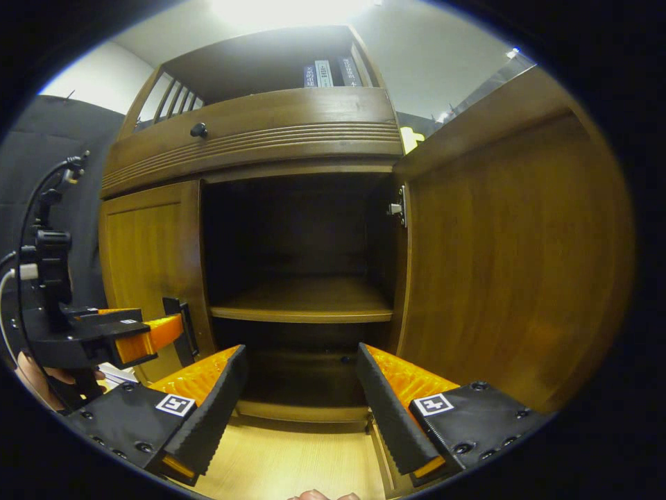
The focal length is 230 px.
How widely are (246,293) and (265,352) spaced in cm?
31.1

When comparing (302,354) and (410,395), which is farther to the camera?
(302,354)

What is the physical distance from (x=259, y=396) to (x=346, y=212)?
1.781 feet

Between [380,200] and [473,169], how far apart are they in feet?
0.820

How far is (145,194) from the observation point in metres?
0.240

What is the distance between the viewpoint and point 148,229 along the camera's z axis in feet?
0.810

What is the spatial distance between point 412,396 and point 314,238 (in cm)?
51.2

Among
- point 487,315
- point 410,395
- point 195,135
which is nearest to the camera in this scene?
point 410,395

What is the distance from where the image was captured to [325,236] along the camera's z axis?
57.2cm

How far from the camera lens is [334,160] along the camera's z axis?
0.252 meters

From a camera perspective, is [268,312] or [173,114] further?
[173,114]

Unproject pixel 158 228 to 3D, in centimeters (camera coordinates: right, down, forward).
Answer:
(-25.1, -3.9, 24.8)

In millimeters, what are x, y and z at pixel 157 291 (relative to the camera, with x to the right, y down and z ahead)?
(-267, 72, 258)

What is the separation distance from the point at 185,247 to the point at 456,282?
1.026 feet

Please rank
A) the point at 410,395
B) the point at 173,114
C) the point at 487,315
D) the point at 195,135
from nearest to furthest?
1. the point at 410,395
2. the point at 487,315
3. the point at 195,135
4. the point at 173,114

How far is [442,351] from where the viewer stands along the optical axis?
0.157 meters

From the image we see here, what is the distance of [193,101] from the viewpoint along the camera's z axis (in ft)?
1.627

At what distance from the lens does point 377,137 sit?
244 mm

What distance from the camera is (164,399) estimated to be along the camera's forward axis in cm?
5.2

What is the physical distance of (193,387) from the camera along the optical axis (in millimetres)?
75

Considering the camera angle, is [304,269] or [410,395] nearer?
[410,395]

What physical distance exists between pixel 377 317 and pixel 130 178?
45.7cm

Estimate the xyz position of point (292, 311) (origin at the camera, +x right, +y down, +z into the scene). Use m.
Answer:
(-0.053, 0.094, 0.285)
